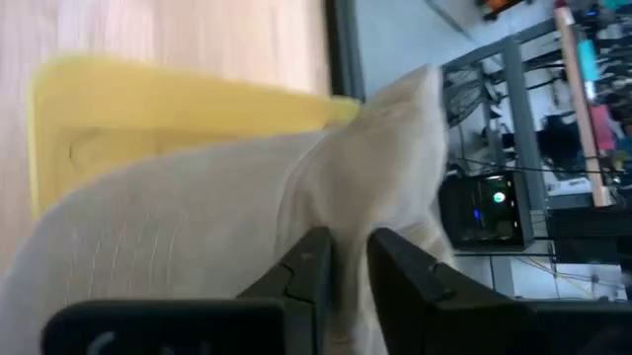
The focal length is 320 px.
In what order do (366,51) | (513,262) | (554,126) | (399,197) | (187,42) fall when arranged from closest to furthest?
(399,197)
(187,42)
(366,51)
(554,126)
(513,262)

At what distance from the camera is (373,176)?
0.340 feet

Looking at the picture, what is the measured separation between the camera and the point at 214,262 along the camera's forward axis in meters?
0.112

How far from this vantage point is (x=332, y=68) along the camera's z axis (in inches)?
12.15

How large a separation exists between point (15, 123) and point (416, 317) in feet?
0.623

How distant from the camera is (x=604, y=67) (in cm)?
203.3

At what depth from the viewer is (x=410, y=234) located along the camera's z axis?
0.364 ft

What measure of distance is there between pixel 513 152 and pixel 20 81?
267.7 cm

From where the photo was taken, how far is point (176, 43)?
20.8cm

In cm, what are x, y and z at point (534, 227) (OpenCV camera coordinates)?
(142.0, 30.9, 209.0)

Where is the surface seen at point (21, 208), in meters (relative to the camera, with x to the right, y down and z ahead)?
(-0.136, 0.013, 0.146)

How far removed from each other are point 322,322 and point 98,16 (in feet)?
0.677

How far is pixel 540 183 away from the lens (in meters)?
2.154

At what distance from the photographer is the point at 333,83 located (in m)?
0.306

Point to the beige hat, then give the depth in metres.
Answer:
(197, 227), 0.116 metres

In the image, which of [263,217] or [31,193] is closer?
[263,217]

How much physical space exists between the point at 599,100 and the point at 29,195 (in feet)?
8.972

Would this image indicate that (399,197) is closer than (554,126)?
Yes
